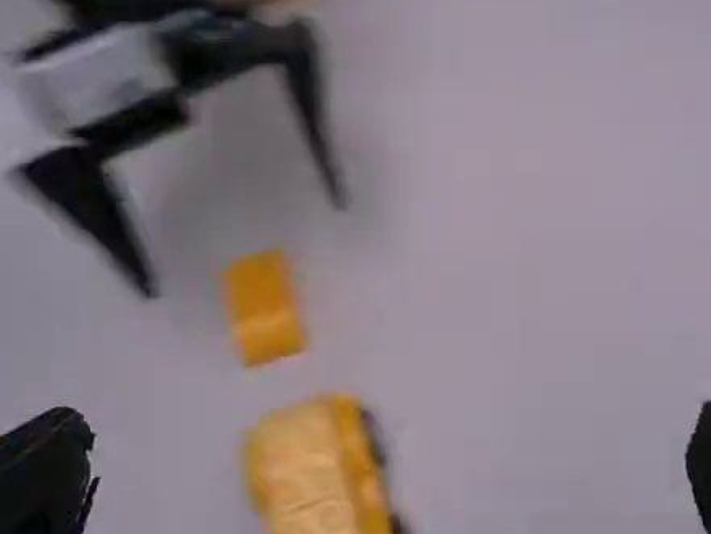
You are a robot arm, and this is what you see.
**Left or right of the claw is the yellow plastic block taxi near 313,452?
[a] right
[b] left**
b

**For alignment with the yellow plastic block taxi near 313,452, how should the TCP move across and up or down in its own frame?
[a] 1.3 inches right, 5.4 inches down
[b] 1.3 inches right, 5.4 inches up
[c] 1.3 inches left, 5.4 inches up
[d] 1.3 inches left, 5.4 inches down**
d

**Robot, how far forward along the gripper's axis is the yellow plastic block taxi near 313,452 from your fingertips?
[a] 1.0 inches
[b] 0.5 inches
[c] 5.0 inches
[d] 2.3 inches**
c

